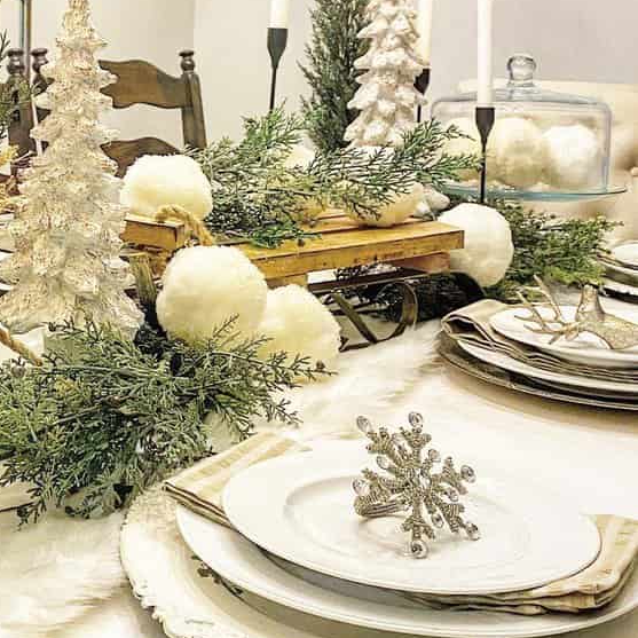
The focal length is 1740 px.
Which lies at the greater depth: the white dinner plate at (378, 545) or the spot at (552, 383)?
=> The spot at (552, 383)
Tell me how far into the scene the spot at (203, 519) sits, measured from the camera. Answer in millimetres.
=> 1086 mm
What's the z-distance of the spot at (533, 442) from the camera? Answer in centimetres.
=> 134.4 cm
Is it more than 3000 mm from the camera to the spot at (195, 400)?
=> No
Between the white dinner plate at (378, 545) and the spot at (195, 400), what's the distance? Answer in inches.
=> 9.1 in
